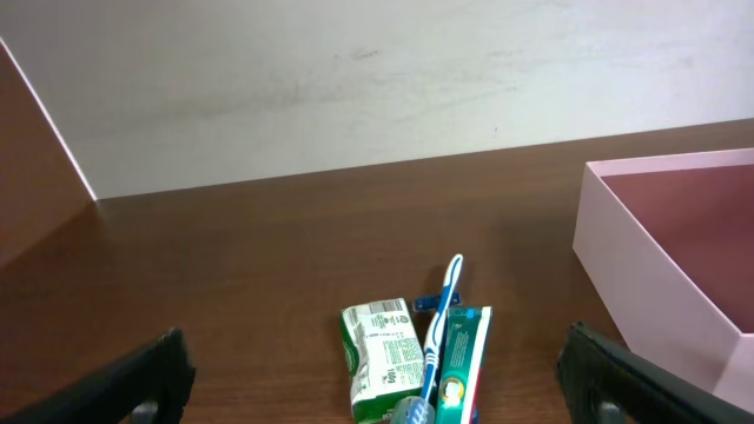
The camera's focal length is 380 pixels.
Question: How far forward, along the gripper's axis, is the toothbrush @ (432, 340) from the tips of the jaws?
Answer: About 0.135 metres

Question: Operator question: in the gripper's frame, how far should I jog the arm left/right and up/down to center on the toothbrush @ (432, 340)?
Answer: 0.040 metres to the right / 0.131 metres down

